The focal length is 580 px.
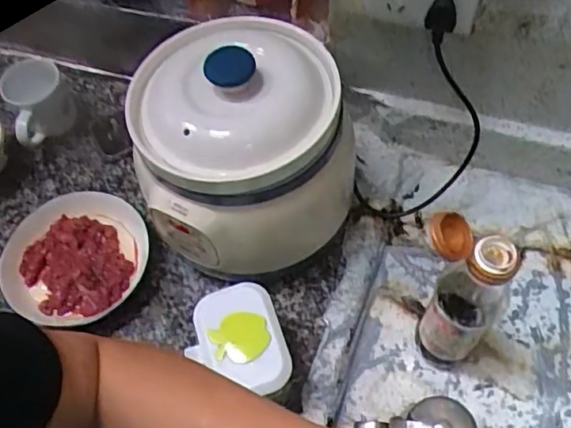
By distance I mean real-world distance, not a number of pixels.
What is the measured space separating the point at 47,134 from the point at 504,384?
64.7cm

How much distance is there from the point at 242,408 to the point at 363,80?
473 mm

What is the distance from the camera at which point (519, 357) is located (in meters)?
0.643

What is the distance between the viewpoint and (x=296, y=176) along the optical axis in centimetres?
54.0

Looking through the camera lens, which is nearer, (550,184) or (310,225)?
(310,225)

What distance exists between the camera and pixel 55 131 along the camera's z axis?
31.20 inches

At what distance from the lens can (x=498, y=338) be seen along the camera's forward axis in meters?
0.649

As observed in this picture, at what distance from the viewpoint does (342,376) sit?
2.066 ft

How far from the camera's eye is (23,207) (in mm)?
746

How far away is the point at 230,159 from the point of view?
54.7cm

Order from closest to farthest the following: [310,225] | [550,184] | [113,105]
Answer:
[310,225]
[550,184]
[113,105]

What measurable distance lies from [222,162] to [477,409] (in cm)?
37.6

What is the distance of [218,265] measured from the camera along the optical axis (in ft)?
2.050

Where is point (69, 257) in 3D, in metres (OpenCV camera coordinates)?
(-0.251, 0.051, 0.677)

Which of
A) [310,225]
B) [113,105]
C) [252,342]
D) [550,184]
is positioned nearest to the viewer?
[252,342]

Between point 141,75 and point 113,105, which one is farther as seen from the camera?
point 113,105

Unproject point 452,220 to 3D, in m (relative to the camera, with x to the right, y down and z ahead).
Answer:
(0.133, 0.005, 0.465)

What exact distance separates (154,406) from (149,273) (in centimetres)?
34.5

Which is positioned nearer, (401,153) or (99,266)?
(99,266)

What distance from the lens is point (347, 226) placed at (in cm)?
70.8

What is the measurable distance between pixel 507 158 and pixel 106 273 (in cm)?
50.7

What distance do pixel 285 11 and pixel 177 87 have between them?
0.798ft

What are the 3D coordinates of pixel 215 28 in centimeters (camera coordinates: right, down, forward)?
(-7.0, -18.5, 58.8)
